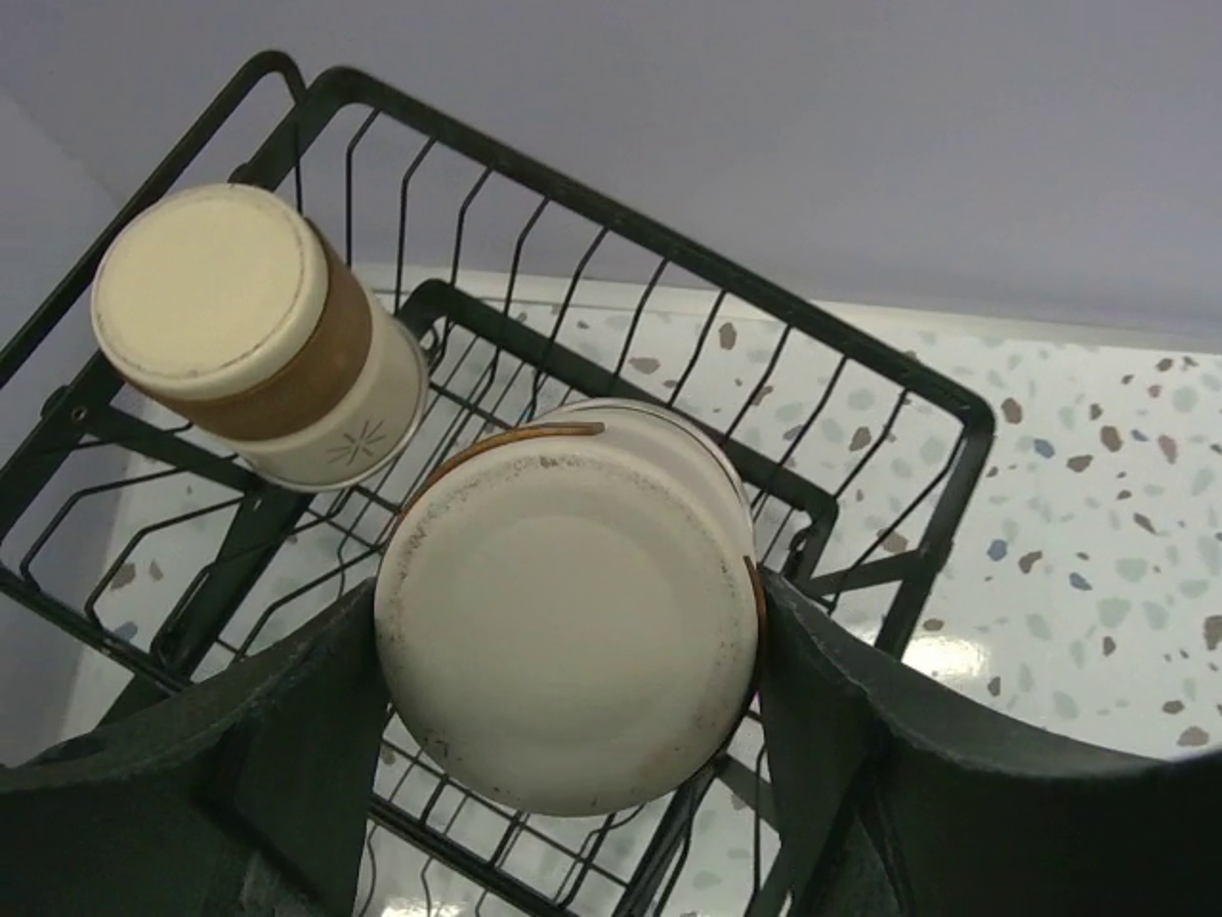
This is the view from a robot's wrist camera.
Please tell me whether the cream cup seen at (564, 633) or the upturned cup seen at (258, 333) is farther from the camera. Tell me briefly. The upturned cup is more distant.
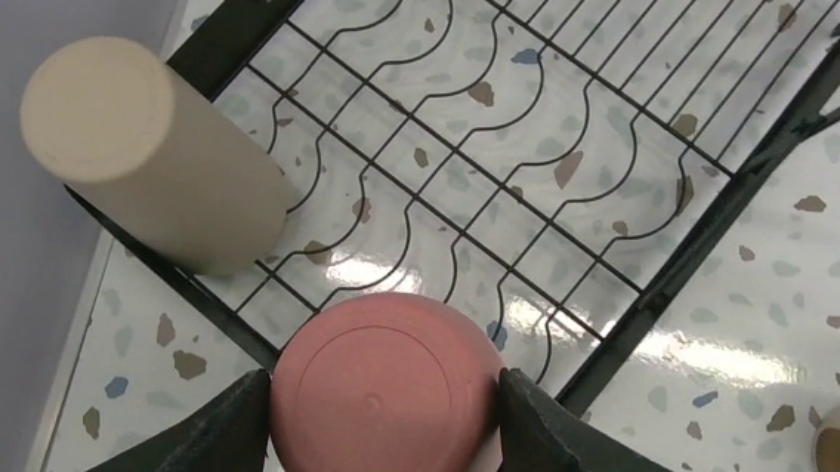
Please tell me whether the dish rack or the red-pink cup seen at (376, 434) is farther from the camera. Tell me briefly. The dish rack is more distant.
